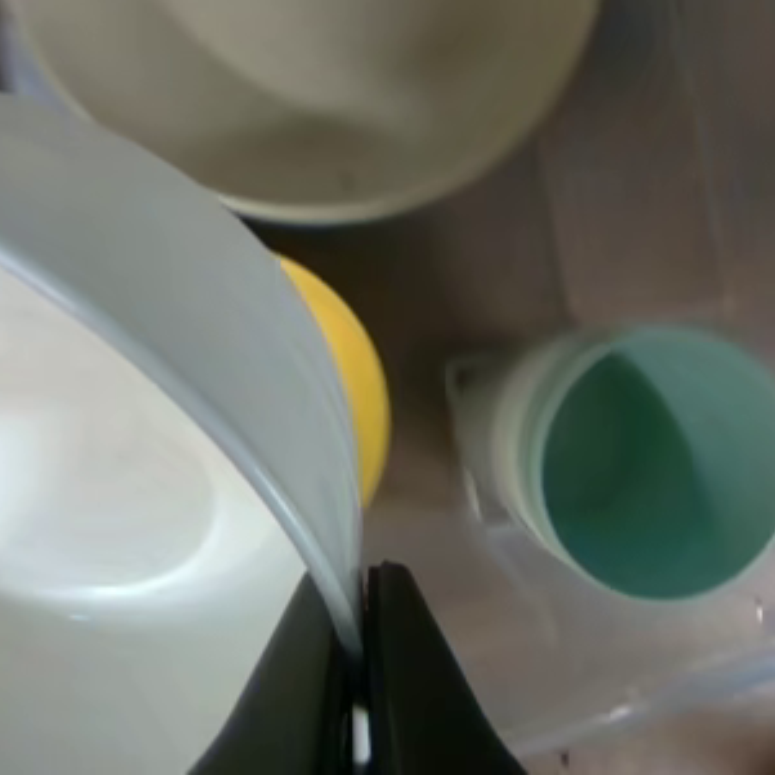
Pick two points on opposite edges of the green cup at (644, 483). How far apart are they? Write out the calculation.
Real span ≈ 7.8 cm
Edge pixels: (591, 336), (685, 595)
Span in the image = sqrt((685 - 591)^2 + (595 - 336)^2) = 276 px
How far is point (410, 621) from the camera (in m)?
0.077
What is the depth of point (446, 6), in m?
0.320
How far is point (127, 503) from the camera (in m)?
0.142
